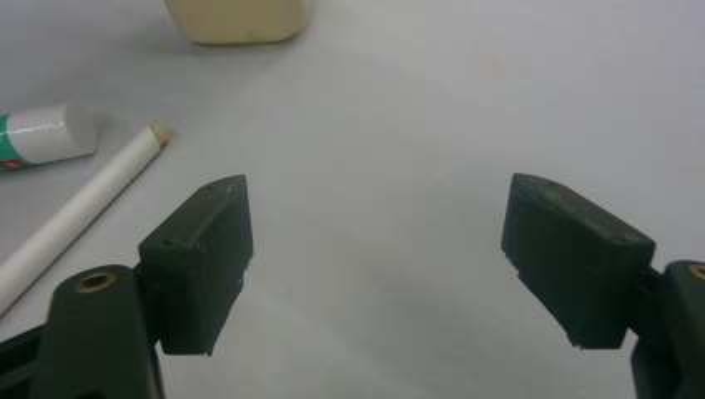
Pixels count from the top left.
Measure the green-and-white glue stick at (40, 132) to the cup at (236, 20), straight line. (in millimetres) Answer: ~115 millimetres
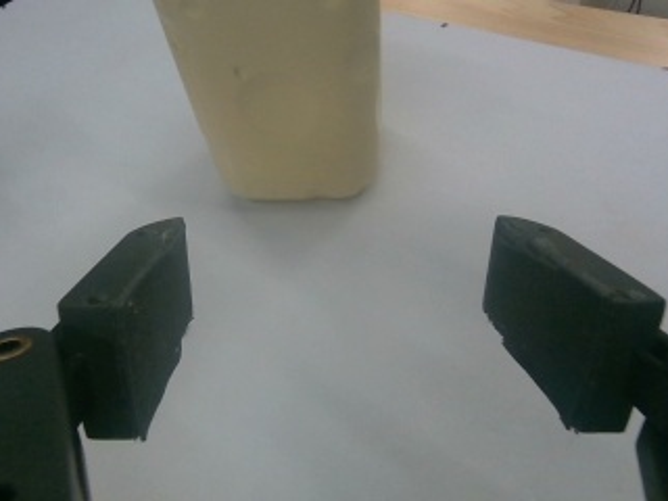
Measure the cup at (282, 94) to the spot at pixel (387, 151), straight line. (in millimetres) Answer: ~92 millimetres
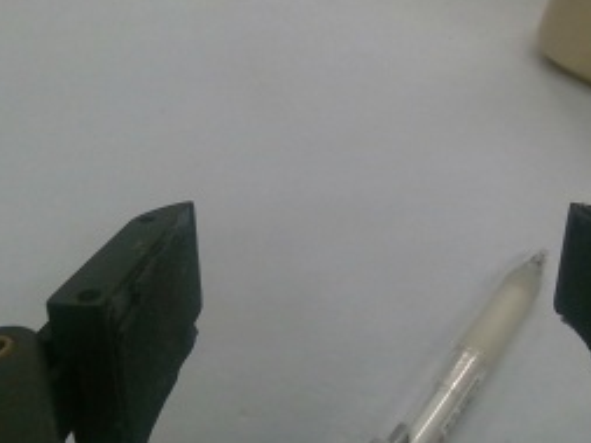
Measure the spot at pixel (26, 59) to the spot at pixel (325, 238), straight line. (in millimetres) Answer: ~165 millimetres
